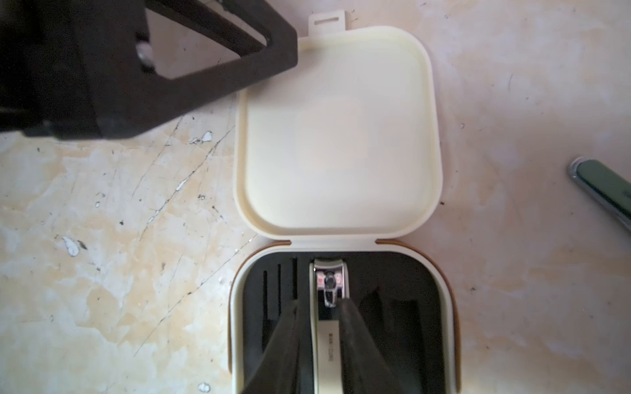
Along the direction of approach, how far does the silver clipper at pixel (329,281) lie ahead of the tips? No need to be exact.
2 centimeters.
